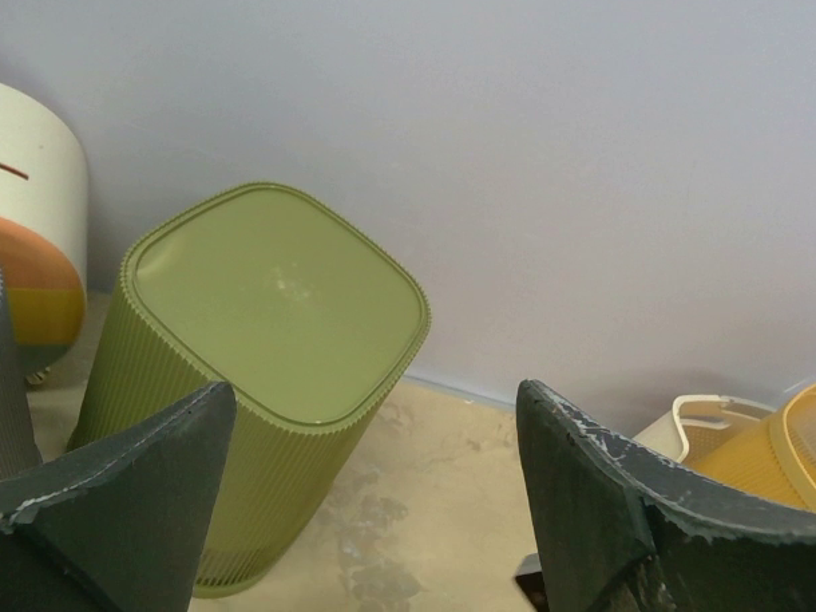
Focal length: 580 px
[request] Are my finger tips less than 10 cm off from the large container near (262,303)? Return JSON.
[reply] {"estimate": false}
